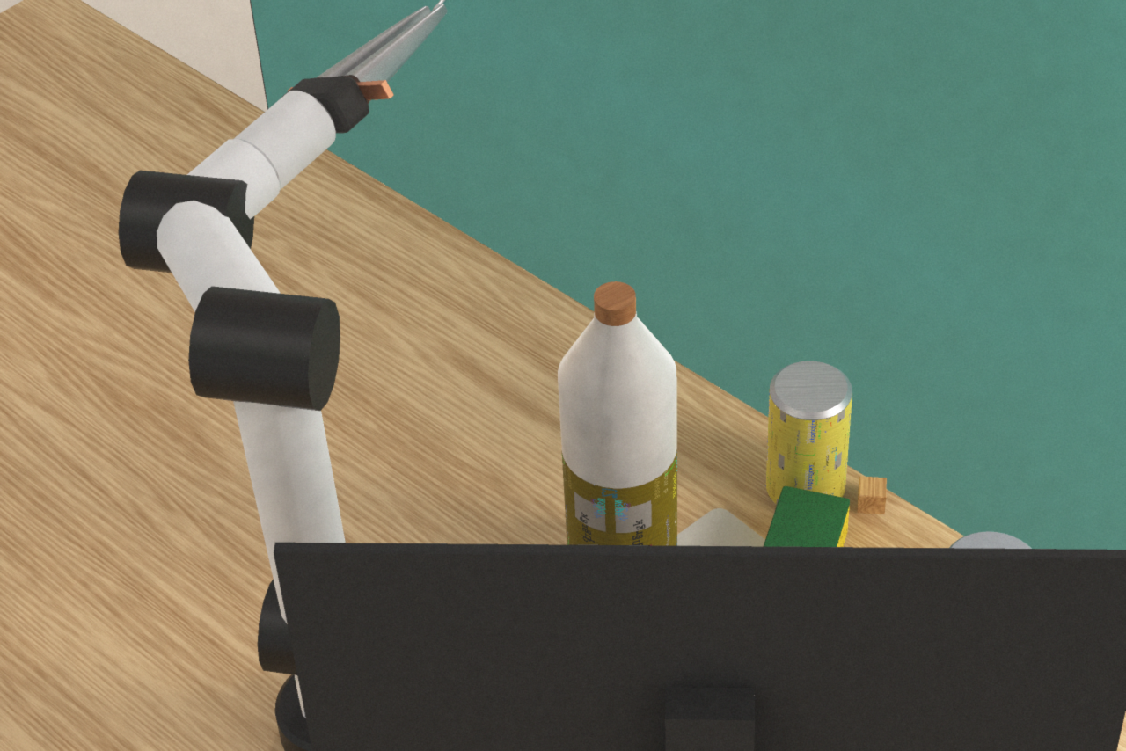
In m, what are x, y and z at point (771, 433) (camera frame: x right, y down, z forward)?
(0.169, 0.047, 1.838)

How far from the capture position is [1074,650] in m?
1.37

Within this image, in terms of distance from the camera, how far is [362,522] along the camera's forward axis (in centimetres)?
189.6

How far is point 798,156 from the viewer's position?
85.40 inches

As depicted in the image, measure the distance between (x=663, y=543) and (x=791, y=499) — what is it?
0.435 ft

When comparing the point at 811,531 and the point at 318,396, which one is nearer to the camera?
the point at 318,396

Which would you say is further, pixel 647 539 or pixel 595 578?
pixel 647 539

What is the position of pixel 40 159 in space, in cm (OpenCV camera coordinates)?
(-51.7, -21.4, 225.2)

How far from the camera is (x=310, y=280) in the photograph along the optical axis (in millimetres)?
2111

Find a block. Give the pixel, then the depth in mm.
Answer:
(872, 495), 1865 mm

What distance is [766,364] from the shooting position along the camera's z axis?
239.3 centimetres

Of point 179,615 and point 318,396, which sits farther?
point 179,615

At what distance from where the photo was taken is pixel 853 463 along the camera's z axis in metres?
2.38

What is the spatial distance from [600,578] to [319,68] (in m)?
1.47

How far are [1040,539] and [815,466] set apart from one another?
48.5 cm

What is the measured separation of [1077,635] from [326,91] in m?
0.69

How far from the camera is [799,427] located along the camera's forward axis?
71.10 inches

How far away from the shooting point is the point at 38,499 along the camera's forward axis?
1928 mm
